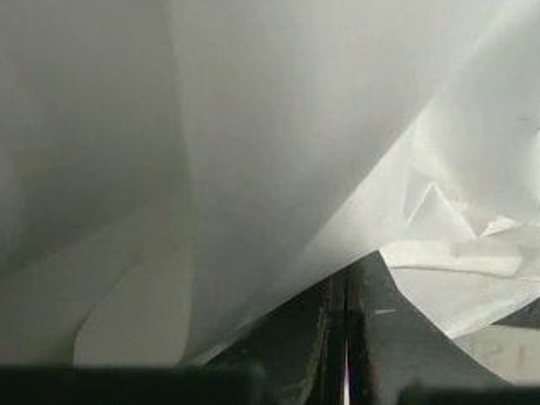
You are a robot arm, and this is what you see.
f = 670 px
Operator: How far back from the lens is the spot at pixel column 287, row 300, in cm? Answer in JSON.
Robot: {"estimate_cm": 10.7}
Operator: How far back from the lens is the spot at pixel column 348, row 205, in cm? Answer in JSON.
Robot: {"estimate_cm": 12.8}
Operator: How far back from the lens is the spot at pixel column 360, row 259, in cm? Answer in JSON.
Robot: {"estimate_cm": 12.7}
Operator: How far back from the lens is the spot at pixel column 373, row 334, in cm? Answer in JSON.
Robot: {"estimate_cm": 9.0}
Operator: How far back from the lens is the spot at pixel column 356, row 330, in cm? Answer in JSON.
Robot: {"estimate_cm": 9.6}
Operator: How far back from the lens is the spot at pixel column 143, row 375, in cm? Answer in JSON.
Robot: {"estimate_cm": 3.6}
